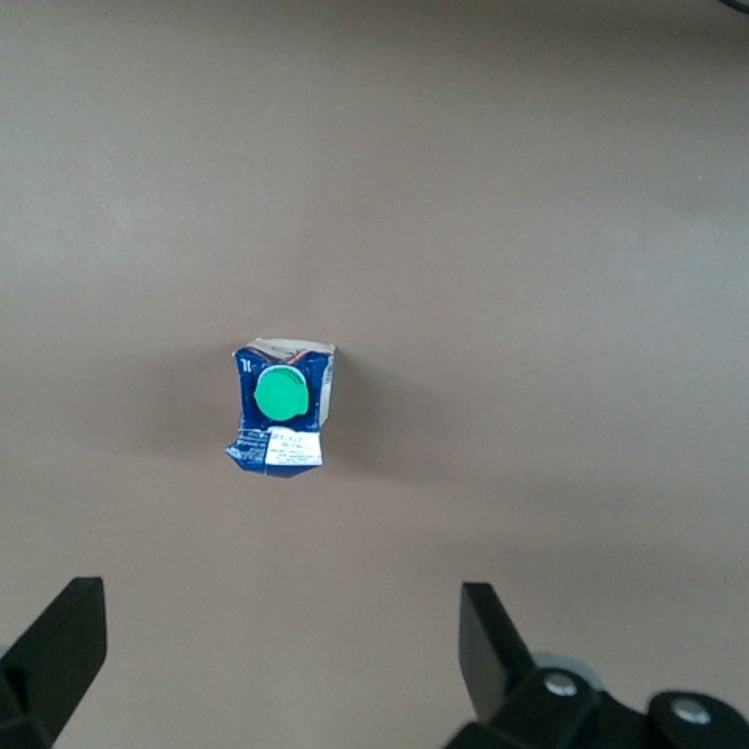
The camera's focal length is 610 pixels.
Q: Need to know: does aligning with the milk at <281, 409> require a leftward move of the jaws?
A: yes
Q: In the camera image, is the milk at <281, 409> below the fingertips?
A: no
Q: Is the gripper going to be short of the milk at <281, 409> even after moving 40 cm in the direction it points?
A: no
